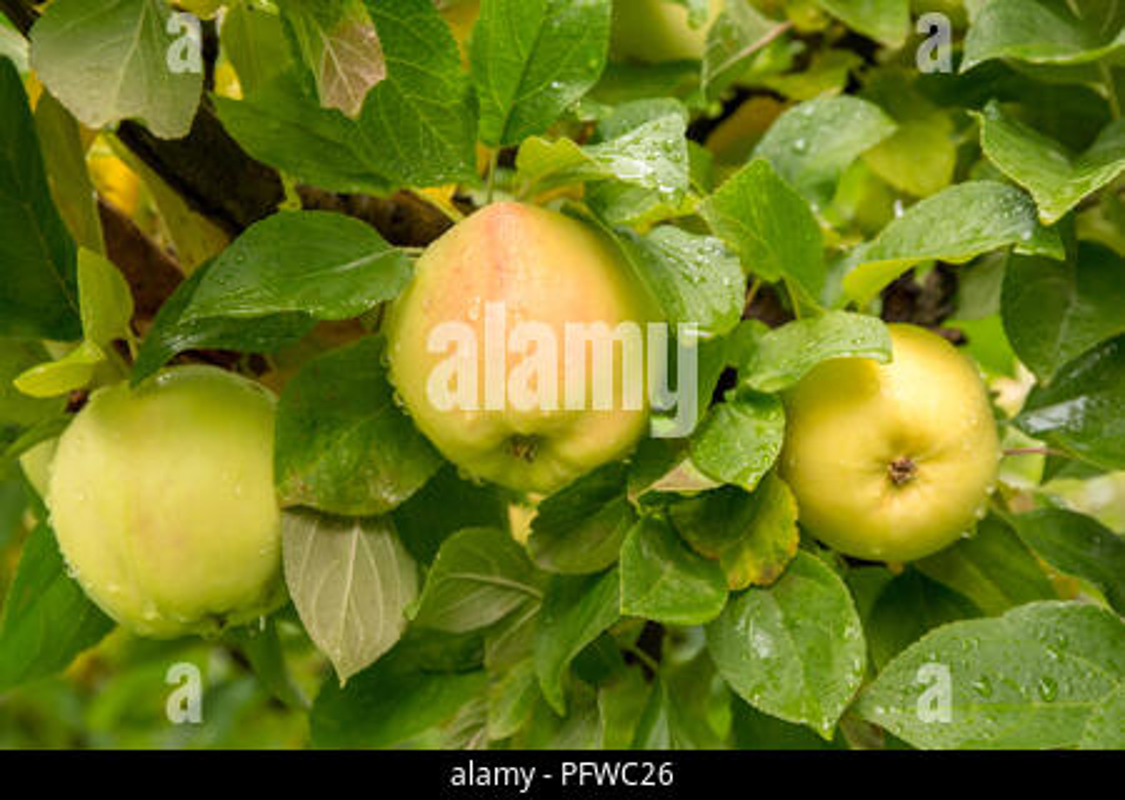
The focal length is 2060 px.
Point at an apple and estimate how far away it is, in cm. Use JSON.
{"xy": [491, 358], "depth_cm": 54.7}
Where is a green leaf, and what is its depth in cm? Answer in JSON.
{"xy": [301, 271], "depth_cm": 56.3}
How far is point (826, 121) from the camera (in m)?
0.69
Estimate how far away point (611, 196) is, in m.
0.58
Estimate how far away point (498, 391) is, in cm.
54.9
